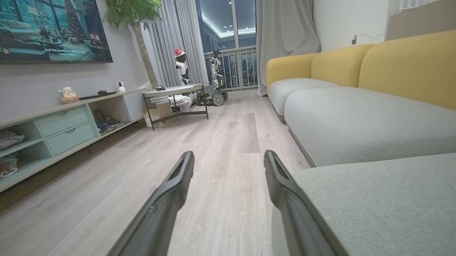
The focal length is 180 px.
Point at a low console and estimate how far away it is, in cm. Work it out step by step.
Location: (63, 124)
Edges: (55, 106), (78, 150)
Size in the image = sqrt((78 - 55)**2 + (150 - 106)**2) = 50 px
Actual size ~ 38.2 cm
Depth = focal length * actual size / size in the image = 180 * 38.2 / 50 = 137.5 cm
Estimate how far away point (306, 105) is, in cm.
108.2
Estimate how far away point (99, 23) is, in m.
2.06
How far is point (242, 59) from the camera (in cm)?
365.6
